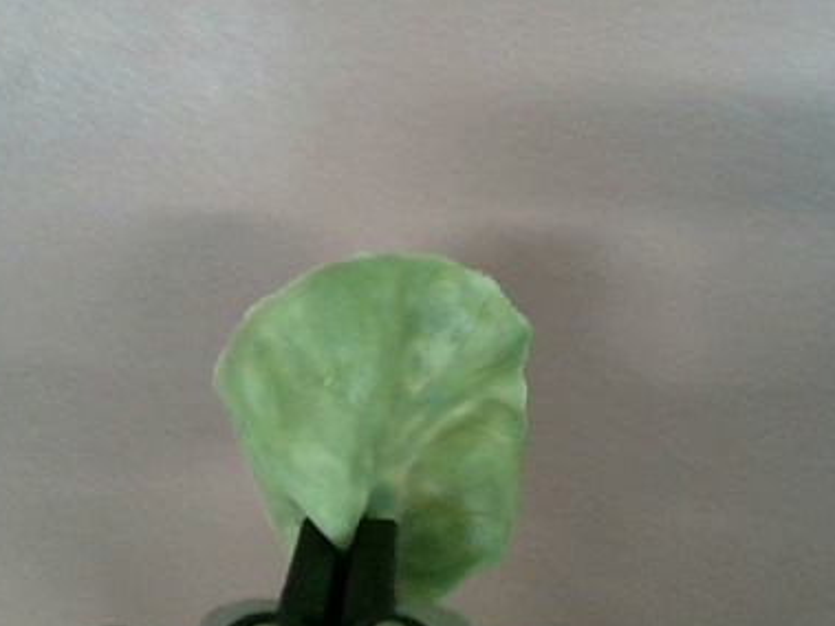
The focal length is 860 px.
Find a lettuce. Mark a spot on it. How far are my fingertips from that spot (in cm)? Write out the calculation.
Where the fingertips would meet: pixel (347, 594), depth ≈ 16.4 cm
Lettuce: pixel (373, 384), depth ≈ 15.9 cm
Forward = object depth − fingertip depth = 15.9 − 16.4 = -0.5 cm
Right of the fingertips ≈ 0.5 cm
Down from the fingertips ≈ -4.1 cm
Distance = √(forward² + right² + down²) = √((-0.5)² + 0.5² + (-4.1)²) = 4.2 cm
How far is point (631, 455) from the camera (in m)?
0.252
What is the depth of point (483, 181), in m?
0.236
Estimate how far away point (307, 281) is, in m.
0.168
